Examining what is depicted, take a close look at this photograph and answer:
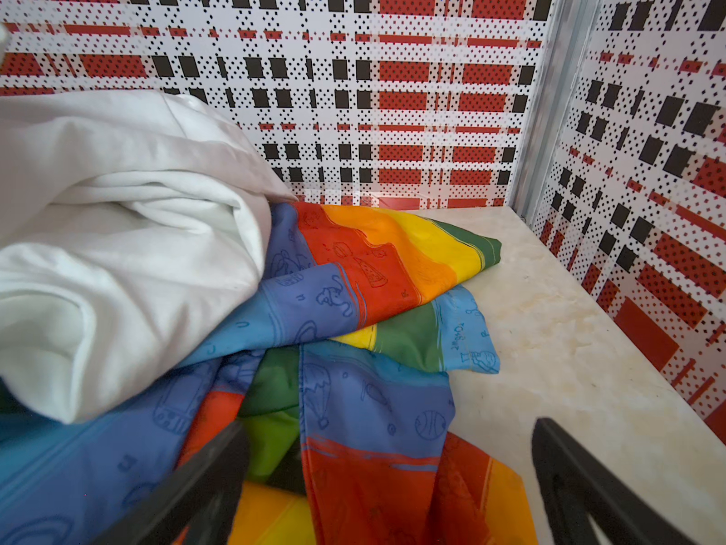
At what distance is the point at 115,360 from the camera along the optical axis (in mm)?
122

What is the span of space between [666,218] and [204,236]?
0.384m

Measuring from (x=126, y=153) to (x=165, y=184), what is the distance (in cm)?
1.9

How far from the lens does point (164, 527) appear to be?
0.059 metres

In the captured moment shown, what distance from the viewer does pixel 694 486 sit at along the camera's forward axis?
0.169 meters

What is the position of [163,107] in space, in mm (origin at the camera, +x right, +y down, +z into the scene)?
(-144, -114, 238)

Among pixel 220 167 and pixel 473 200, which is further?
pixel 473 200

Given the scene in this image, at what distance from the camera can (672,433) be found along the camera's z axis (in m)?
0.193

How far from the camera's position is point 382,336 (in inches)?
8.24

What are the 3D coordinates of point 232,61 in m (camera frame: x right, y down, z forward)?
(-0.163, -0.250, 0.402)

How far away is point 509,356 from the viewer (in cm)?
24.9

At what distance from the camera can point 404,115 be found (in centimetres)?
43.5

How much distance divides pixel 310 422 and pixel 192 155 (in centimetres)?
14.8

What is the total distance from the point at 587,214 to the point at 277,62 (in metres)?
0.439

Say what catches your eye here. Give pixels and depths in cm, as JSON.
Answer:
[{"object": "white shirt", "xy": [94, 236], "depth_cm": 14.4}]

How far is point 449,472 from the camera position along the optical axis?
6.32 inches

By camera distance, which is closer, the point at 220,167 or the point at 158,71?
the point at 220,167

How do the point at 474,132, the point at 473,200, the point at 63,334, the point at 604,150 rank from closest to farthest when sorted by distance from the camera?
1. the point at 63,334
2. the point at 604,150
3. the point at 474,132
4. the point at 473,200
